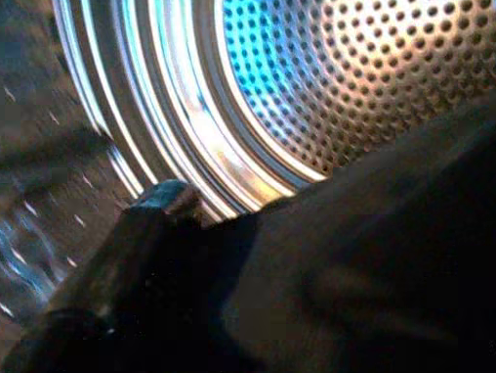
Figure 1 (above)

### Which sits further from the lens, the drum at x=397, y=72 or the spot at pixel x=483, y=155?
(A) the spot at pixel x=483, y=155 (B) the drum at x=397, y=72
B

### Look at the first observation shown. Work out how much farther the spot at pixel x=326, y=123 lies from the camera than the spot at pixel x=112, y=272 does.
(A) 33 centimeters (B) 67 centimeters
A

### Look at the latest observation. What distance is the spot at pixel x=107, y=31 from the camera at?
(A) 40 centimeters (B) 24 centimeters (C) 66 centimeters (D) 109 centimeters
A

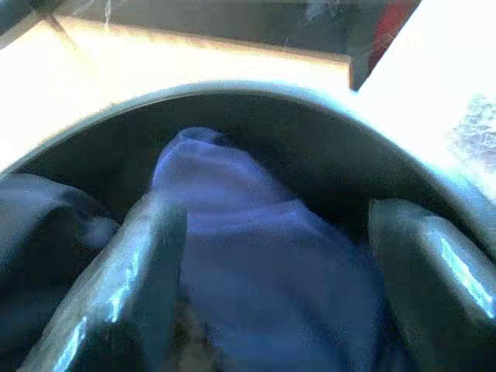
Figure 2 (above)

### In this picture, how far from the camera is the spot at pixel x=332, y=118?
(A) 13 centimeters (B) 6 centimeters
A

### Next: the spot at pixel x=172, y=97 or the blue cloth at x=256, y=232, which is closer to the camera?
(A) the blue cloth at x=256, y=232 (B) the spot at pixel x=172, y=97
A

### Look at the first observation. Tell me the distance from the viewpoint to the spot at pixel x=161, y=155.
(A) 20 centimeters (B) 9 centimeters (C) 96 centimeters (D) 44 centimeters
D

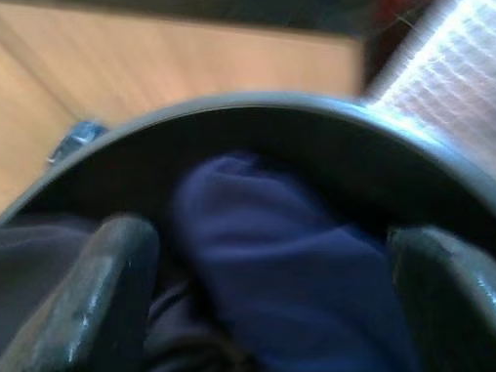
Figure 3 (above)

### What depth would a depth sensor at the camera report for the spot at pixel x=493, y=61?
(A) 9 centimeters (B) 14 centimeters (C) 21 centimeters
C

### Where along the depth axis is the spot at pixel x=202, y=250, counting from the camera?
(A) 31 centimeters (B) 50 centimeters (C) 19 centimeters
C

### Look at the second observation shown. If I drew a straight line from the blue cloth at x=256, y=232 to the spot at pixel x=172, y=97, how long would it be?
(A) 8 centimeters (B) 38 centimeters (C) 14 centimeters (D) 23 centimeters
A

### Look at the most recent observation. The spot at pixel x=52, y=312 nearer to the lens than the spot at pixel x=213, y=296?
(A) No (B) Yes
B

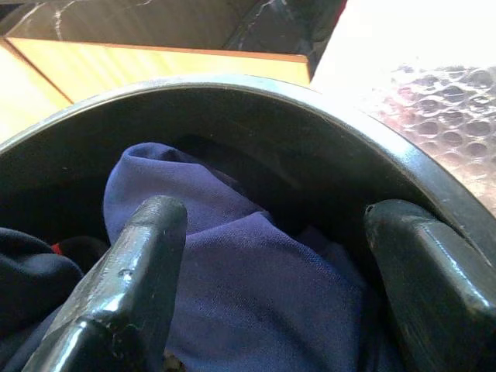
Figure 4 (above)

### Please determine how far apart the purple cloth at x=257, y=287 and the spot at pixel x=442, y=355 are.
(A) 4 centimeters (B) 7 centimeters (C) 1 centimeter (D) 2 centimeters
B

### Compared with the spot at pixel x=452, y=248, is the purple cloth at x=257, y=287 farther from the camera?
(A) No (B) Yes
B

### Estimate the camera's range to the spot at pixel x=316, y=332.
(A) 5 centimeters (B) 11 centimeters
B

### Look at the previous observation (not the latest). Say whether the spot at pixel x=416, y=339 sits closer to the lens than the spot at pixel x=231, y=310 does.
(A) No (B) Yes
B

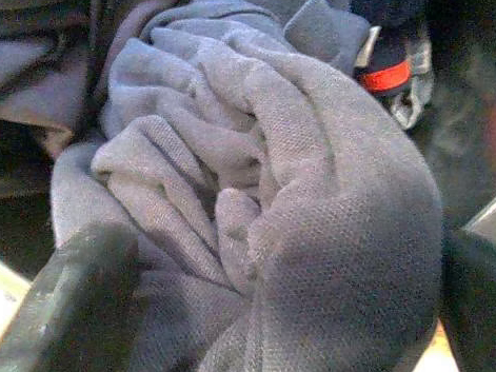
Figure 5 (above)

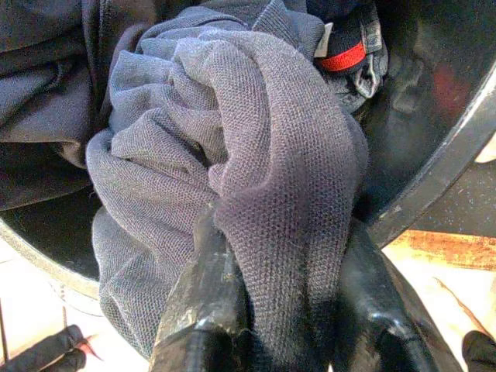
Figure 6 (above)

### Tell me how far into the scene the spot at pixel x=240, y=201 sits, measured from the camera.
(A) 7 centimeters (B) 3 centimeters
A

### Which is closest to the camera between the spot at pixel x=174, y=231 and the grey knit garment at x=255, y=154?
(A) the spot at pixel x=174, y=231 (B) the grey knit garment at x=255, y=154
B

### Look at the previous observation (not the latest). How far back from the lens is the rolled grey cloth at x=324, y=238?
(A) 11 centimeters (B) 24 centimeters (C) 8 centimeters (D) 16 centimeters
C

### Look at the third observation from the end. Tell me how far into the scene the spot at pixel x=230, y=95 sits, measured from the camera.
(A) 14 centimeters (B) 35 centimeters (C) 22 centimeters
A

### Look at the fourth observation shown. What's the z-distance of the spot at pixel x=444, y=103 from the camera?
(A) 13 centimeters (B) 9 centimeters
A

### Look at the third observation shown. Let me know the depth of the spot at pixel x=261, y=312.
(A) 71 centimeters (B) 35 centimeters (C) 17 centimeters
C

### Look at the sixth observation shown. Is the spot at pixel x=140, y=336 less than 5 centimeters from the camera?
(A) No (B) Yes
A

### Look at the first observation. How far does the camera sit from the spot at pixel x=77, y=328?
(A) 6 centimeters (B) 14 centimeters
A

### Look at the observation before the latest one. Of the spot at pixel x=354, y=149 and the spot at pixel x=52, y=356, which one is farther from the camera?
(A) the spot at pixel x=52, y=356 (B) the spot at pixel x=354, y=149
B

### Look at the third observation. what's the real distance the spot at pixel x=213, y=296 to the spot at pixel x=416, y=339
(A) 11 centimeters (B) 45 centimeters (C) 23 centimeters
A

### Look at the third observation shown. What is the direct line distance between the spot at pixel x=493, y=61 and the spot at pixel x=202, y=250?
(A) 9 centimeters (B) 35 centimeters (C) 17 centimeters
C

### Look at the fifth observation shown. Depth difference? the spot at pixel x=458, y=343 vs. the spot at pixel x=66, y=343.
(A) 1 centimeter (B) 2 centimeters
B

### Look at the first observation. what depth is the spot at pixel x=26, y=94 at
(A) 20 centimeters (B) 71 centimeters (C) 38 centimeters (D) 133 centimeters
C

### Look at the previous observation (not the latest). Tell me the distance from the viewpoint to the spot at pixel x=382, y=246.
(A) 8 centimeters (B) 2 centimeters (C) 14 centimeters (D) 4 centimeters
A

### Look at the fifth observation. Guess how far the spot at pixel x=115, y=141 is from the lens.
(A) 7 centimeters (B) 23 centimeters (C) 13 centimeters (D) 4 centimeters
C

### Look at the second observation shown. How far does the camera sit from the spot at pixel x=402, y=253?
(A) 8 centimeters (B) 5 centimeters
A

